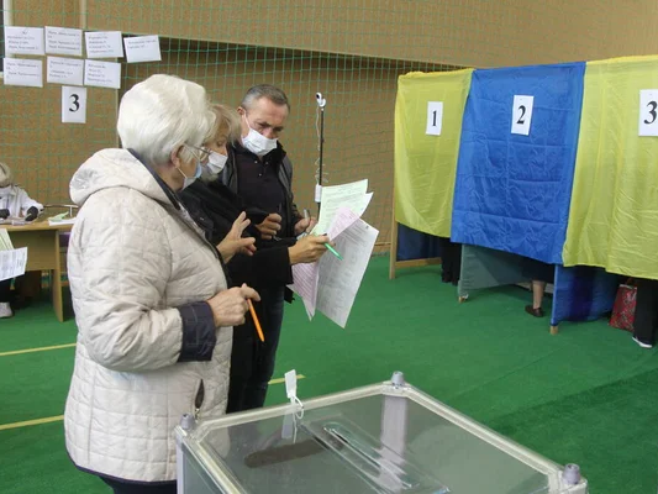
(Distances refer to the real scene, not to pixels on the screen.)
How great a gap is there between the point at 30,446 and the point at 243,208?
4.94 feet

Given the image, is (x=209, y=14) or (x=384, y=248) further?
(x=384, y=248)

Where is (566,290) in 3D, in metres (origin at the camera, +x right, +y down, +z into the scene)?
(1.61, 0.30, 4.14)

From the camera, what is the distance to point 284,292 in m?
2.10

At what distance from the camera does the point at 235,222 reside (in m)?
1.66

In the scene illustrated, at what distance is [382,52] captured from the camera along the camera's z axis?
251 inches

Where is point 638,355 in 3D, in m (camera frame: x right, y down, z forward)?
(1.91, 0.66, 3.76)

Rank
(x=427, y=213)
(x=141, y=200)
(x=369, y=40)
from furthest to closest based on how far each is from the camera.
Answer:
(x=369, y=40) > (x=427, y=213) > (x=141, y=200)

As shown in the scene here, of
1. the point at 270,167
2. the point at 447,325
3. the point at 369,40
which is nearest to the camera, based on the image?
the point at 270,167

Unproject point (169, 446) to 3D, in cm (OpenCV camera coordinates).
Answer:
(-30, 37, 114)

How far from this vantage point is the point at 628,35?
911cm

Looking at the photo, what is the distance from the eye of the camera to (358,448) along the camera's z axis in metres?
1.10

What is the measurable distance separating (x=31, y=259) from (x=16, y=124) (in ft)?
4.55

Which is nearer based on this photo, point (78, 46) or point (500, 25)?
point (78, 46)

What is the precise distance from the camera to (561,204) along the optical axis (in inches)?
156

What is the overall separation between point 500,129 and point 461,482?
3707 mm

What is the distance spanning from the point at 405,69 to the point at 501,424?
4779mm

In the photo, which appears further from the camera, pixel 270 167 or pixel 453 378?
pixel 453 378

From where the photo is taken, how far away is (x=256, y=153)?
1.93 metres

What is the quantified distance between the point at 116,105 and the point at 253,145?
3719 millimetres

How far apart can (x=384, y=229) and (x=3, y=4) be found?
4155mm

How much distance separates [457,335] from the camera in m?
4.07

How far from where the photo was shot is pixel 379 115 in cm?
667
